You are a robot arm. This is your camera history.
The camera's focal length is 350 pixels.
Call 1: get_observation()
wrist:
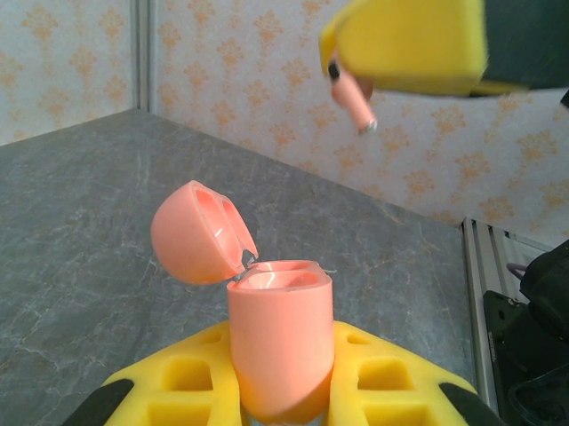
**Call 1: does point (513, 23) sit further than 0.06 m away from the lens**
Yes

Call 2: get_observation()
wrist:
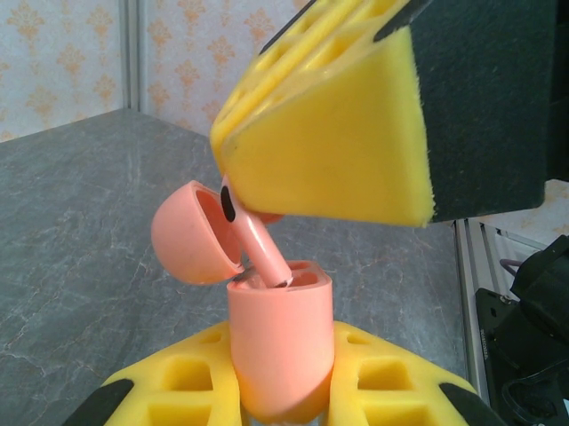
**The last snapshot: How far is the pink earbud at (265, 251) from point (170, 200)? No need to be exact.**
0.02 m

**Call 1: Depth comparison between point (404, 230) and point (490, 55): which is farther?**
Point (404, 230)

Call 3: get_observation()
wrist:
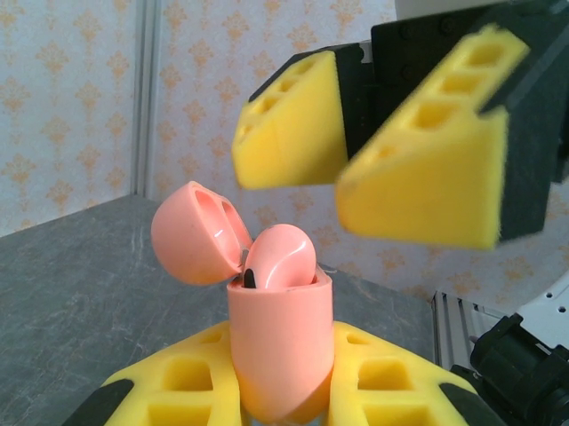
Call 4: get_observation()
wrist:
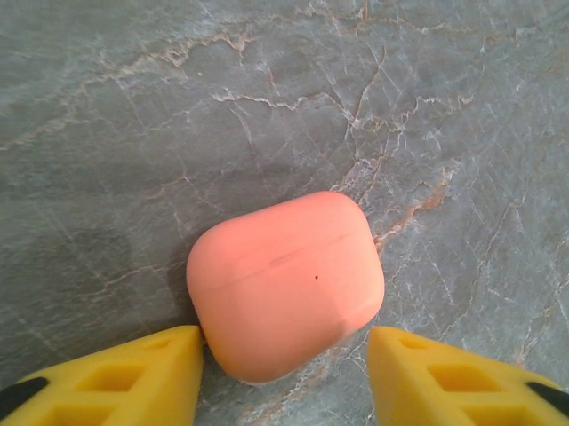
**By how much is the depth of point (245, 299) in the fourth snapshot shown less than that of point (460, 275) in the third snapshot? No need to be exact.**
0.59 m

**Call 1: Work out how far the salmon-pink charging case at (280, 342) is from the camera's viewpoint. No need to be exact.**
0.06 m

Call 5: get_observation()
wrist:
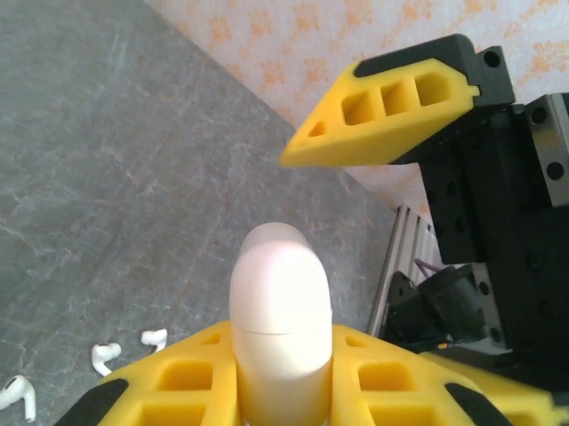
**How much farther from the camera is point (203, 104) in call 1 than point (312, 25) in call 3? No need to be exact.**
0.12 m

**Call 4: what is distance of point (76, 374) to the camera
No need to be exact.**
0.06 m

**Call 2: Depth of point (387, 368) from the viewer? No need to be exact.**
0.07 m

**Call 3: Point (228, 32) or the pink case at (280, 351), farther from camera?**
Point (228, 32)

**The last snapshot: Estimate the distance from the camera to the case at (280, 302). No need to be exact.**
0.06 m

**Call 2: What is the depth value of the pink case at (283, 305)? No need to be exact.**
0.06 m

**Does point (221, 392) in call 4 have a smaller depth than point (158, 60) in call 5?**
Yes

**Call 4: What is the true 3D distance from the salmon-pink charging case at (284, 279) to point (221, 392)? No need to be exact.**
0.04 m

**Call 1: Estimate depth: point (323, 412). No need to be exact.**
0.07 m

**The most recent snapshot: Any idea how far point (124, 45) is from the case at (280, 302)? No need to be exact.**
0.63 m

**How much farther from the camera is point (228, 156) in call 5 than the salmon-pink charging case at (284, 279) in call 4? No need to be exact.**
0.44 m

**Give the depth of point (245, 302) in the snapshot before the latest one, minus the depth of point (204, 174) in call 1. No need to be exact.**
-0.49 m

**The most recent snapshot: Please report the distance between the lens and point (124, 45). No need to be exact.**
0.56 m

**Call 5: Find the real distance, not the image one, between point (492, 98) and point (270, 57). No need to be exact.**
0.66 m

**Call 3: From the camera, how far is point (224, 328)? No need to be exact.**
0.08 m

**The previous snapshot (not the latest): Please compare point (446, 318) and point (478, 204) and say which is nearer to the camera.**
Point (446, 318)

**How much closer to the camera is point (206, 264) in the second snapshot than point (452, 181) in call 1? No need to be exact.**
0.57 m

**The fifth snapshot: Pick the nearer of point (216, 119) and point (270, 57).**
Point (216, 119)

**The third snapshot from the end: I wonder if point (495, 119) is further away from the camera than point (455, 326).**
No

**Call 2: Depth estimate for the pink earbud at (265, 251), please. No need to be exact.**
0.07 m

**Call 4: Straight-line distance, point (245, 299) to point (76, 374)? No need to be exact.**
0.04 m

